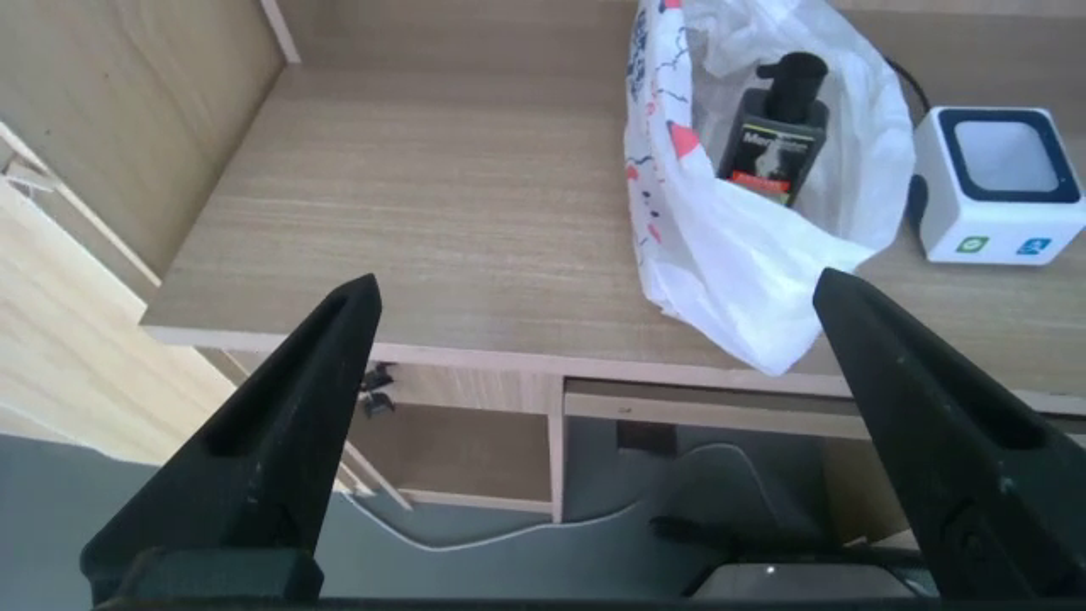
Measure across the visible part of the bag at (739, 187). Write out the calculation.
Actual size ≈ 18.7 cm
Edge pixels: (628, 187), (906, 187)
Size in pixels = 906 - 628 = 278 px
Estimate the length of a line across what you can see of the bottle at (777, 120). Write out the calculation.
Actual size ≈ 6.0 cm
Edge pixels: (740, 105), (824, 139)
Size in pixels = sqrt((824 - 740)^2 + (139 - 105)^2) = 91 px
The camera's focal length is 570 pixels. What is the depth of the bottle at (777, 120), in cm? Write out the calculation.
Distance = focal length * actual size / size in pixels = 570 * 6.0 / 91 = 37.6 cm
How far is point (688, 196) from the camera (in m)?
0.344
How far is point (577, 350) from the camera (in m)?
0.396
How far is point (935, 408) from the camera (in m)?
0.089
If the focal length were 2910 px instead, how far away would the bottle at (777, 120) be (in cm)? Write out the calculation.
Distance = focal length * actual size / size in pixels = 2910 * 6.0 / 91 = 191.9 cm
